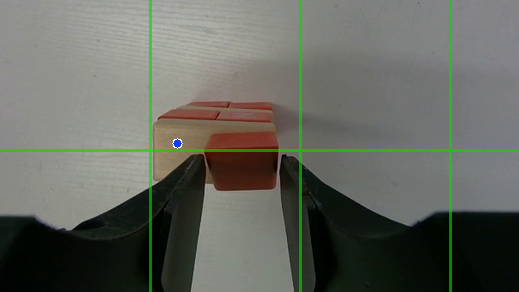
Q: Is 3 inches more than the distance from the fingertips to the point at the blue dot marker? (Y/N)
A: Y
